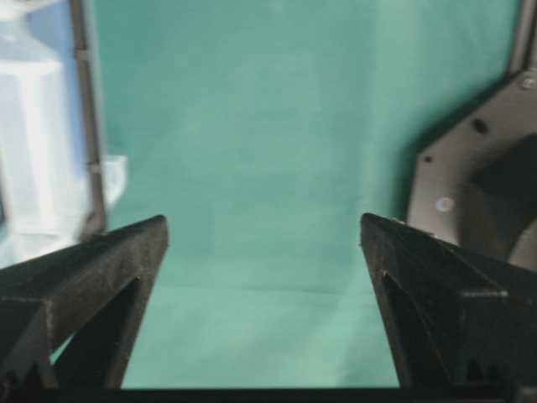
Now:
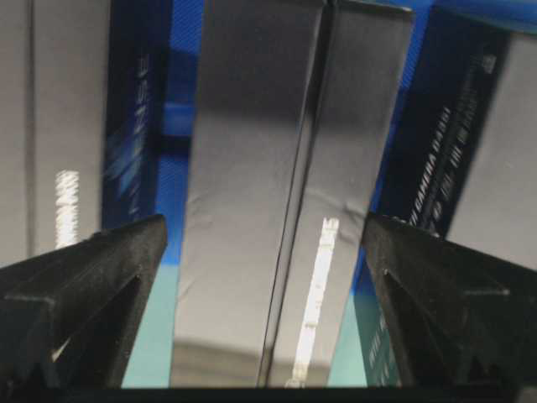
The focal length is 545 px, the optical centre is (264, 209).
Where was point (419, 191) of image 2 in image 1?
out of view
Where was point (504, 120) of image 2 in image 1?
out of view
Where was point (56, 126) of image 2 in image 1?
out of view
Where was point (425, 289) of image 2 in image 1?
on the gripper
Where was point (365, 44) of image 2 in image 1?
out of view
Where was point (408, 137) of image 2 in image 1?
out of view
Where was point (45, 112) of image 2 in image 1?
out of view
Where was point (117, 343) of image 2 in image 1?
on the gripper
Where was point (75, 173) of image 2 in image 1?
out of view
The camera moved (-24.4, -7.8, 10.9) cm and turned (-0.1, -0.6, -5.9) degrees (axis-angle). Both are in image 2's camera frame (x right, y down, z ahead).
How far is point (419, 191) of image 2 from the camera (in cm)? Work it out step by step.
Match in image 1: out of view, so can't triangulate
Estimated depth ≈ 19.3 cm
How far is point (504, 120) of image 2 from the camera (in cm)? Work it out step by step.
Match in image 1: out of view, so can't triangulate
Estimated depth ≈ 14.7 cm
